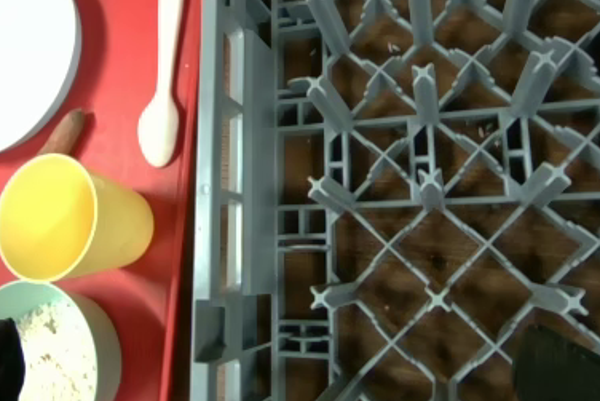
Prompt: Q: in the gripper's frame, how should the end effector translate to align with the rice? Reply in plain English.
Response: About 15.0 centimeters left and 23.0 centimeters down.

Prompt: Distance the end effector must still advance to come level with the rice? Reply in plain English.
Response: Around 19.0 centimeters to go.

